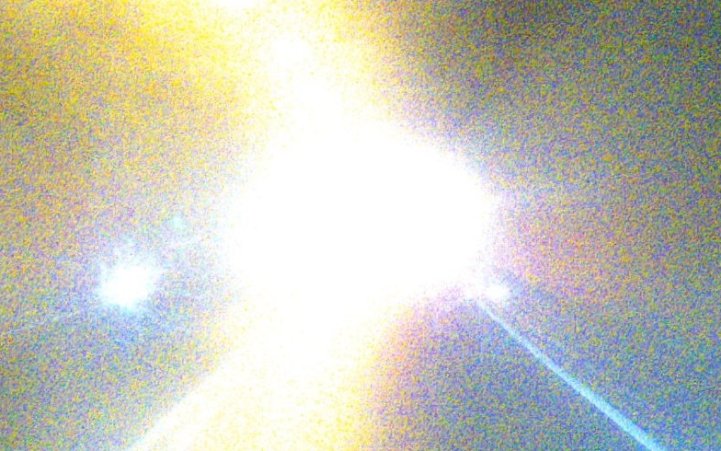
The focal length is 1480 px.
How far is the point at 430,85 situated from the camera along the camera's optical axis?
138 ft

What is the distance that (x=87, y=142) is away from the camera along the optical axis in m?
33.0

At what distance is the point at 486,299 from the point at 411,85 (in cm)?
1360

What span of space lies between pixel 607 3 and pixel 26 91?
1137 cm

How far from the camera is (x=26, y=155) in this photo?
27.9 m

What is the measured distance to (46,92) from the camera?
2854 cm

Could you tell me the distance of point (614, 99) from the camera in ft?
76.4

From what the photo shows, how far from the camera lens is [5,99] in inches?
1027

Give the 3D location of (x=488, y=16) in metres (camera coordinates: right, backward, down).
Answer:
(2.32, -26.81, -3.61)

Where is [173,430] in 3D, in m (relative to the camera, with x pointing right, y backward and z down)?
(-1.37, -10.99, 1.44)

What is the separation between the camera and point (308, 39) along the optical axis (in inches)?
1194

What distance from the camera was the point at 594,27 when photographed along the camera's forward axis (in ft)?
75.4

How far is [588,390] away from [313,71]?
75.4 ft

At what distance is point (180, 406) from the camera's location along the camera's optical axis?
12.3 meters

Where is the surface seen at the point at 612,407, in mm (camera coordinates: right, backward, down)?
(2136, -12474, 1463)
